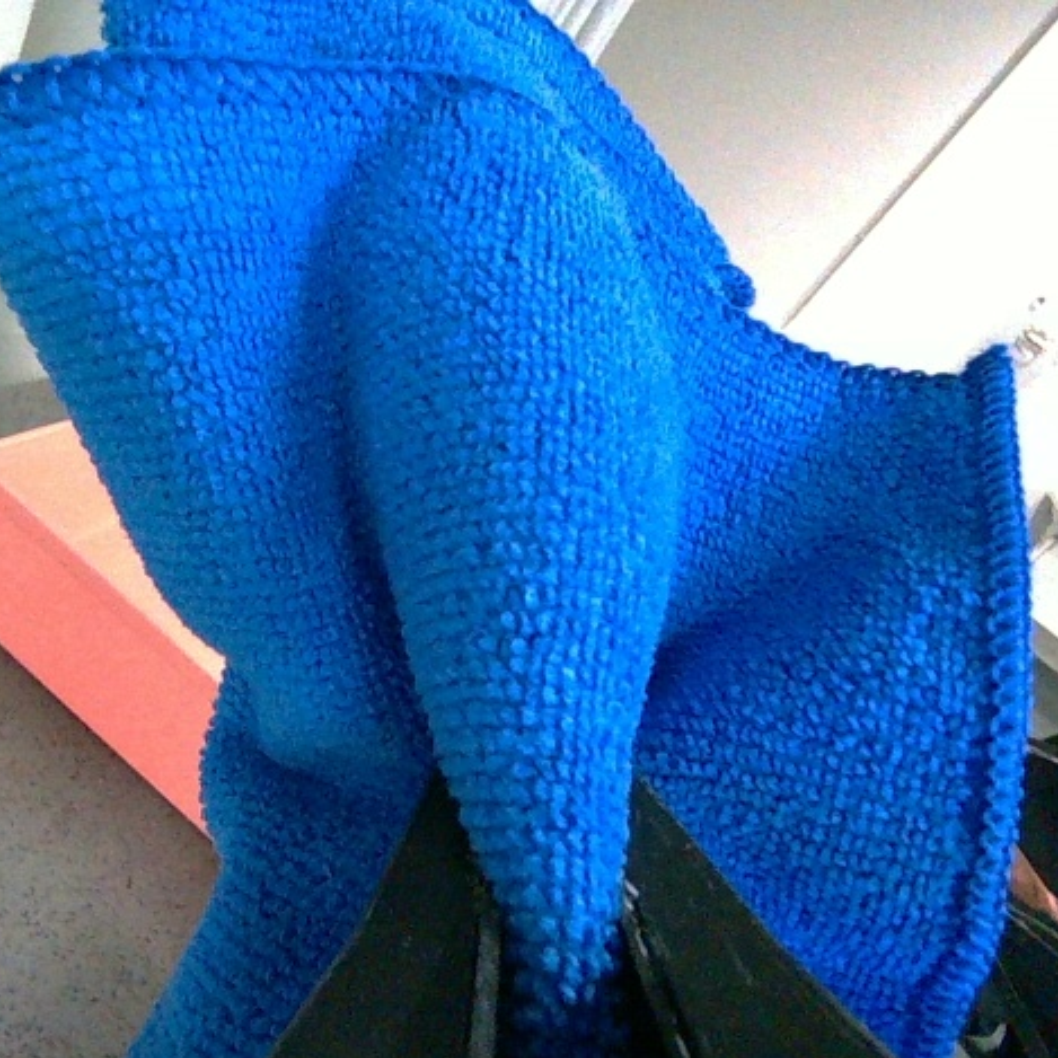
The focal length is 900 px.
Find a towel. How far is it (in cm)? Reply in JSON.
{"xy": [499, 497], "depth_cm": 7.6}
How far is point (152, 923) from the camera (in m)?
0.399
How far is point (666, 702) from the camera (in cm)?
10.5
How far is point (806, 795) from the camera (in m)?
0.097
